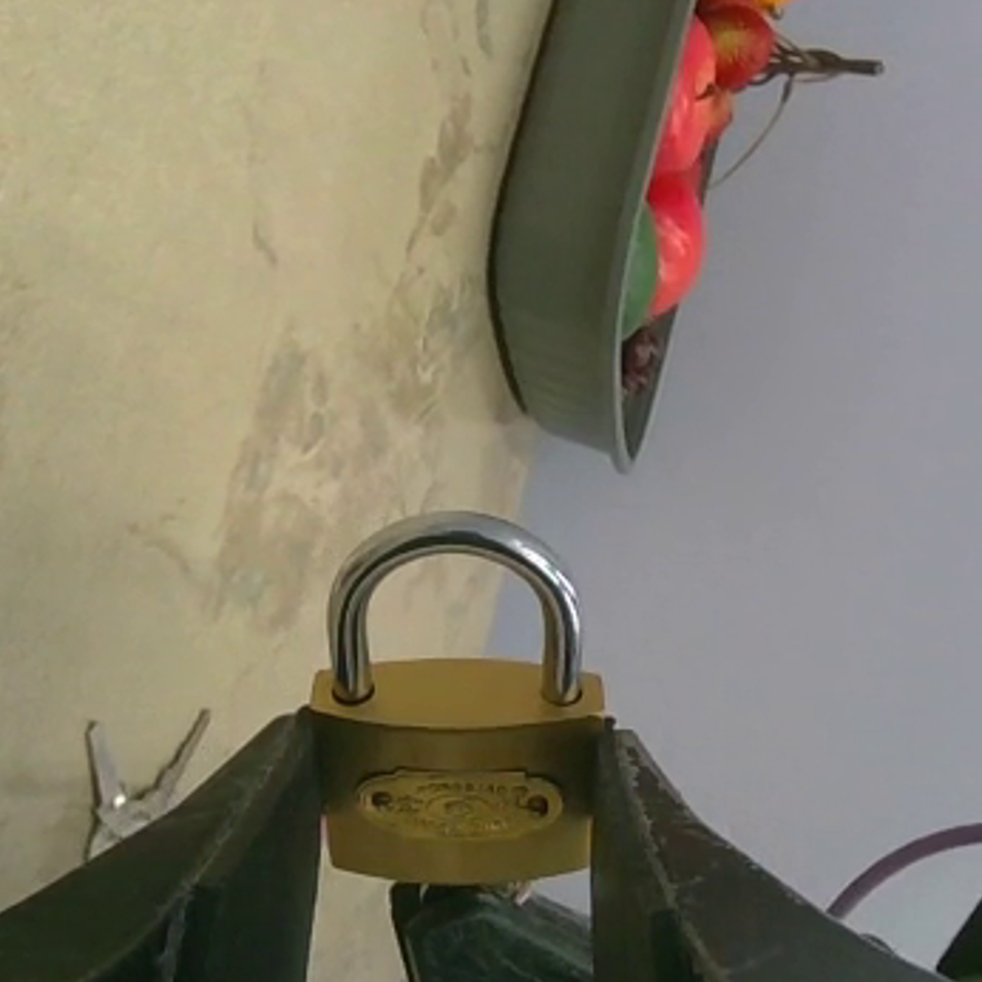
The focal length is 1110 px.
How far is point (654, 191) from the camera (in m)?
0.518
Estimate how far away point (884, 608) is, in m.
0.690
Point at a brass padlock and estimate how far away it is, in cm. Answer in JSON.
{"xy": [455, 762], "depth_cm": 13.8}
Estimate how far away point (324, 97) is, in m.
0.289
